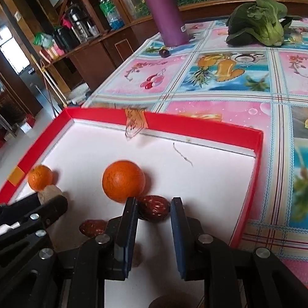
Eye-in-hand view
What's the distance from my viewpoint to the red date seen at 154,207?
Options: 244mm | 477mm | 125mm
125mm
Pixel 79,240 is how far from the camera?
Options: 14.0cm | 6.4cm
14.0cm
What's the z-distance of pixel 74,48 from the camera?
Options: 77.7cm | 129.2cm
129.2cm
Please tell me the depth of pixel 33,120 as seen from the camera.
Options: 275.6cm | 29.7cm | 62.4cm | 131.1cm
275.6cm
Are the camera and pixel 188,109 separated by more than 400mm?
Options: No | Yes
No
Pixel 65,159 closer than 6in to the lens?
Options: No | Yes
No
